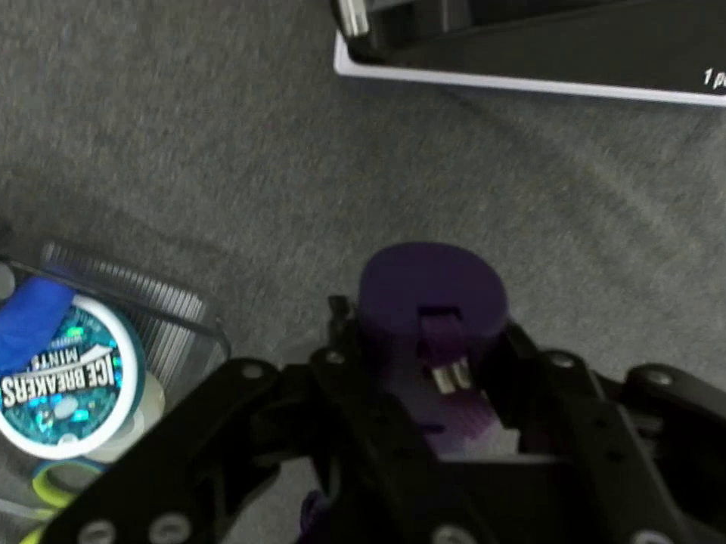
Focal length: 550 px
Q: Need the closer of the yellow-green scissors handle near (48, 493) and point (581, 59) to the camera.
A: That would be point (581, 59).
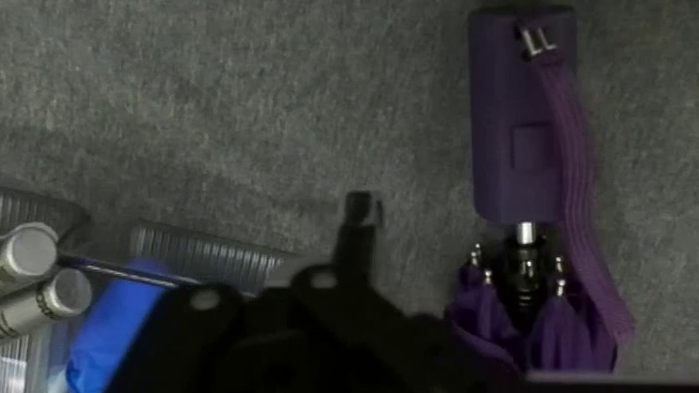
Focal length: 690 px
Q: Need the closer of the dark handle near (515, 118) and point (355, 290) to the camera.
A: That would be point (355, 290).
